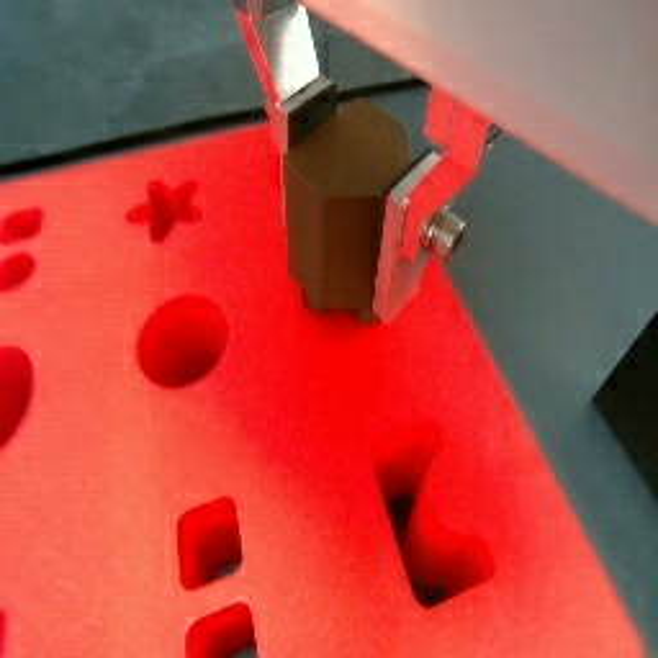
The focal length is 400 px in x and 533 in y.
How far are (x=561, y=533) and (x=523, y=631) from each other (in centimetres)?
2.7

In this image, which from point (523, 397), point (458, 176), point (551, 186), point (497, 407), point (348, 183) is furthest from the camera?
point (551, 186)

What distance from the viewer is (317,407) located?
0.143 m

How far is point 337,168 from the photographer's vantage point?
125 mm

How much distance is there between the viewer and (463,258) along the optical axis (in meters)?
0.252

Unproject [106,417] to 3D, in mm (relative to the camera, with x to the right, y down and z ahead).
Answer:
(-76, 23, 141)

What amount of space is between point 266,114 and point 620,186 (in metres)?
0.312

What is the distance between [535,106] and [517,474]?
0.313 feet

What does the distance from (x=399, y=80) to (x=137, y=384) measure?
1.032ft

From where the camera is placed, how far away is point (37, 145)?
0.972 ft

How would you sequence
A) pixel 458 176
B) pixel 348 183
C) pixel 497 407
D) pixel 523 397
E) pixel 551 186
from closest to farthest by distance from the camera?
pixel 458 176 → pixel 348 183 → pixel 497 407 → pixel 523 397 → pixel 551 186

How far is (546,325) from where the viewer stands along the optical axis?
0.741ft

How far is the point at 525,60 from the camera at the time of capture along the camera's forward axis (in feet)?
0.209

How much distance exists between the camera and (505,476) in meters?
0.130

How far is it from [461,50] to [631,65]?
0.025 meters

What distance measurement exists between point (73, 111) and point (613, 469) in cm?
38.2

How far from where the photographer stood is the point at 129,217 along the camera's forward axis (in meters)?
0.195

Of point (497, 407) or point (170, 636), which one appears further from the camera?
point (497, 407)

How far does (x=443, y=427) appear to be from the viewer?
0.139m

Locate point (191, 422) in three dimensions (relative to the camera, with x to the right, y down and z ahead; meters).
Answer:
(-0.045, 0.024, 0.140)

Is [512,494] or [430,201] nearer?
[430,201]

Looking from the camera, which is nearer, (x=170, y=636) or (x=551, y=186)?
(x=170, y=636)

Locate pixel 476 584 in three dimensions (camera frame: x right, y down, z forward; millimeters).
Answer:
(49, 60, 126)
